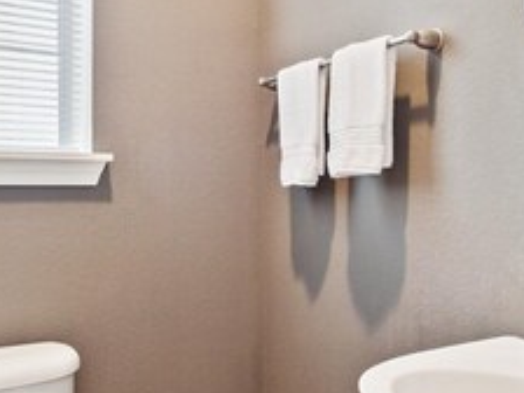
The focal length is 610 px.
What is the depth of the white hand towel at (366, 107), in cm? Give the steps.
Edge pixels: (363, 41), (359, 176)
True size ~ 30.0 cm
Apparent size = sqrt((363 - 359)**2 + (176 - 41)**2) = 135 px
Distance from the camera = focal length * true size / apparent size = 610 * 30.0 / 135 = 135.6 cm
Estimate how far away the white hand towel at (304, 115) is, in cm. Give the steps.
Edge pixels: (301, 61), (301, 187)
True size ~ 31.7 cm
Apparent size = 187 - 61 = 126 px
Distance from the camera = focal length * true size / apparent size = 610 * 31.7 / 126 = 153.5 cm
